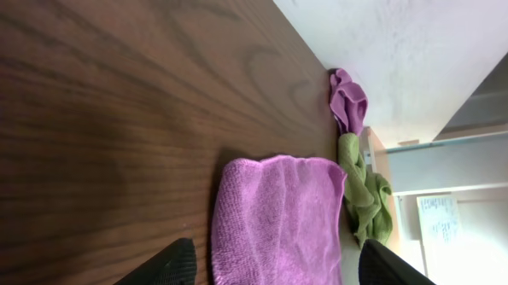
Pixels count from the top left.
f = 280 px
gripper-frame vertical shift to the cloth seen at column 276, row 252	Down 8 centimeters.
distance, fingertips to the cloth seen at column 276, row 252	12 centimeters.
